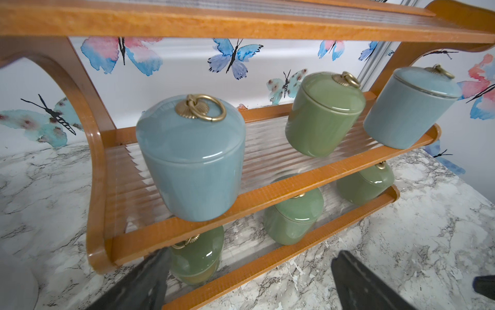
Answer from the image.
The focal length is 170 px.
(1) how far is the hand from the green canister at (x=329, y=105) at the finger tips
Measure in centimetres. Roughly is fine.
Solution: 16 cm
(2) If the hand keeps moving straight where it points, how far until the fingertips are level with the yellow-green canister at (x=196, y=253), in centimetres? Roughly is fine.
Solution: 7 cm
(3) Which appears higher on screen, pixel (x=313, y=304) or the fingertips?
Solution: The fingertips
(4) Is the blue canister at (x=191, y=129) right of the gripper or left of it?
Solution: Left
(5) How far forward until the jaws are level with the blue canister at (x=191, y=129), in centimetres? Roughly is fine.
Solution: 4 cm
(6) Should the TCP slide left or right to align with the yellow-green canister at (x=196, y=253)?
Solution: Left
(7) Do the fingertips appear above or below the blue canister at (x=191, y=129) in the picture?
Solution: Below
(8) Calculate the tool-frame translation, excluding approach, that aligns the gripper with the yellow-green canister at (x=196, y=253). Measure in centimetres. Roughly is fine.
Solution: Left: 6 cm, down: 9 cm
